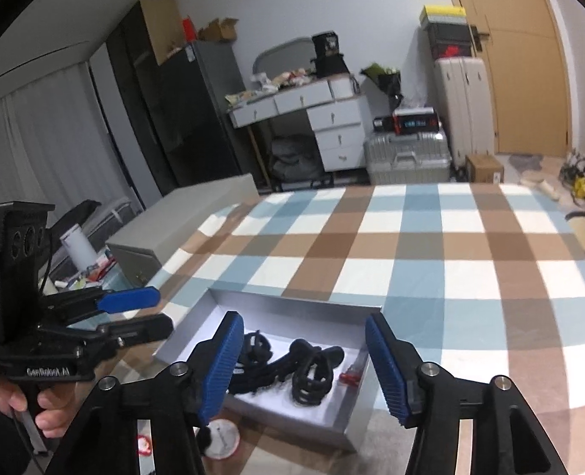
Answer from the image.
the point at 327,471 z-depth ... 13.0 centimeters
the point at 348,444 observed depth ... 12.2 centimeters
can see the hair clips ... yes
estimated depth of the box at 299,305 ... 21.2 centimeters
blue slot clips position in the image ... not in view
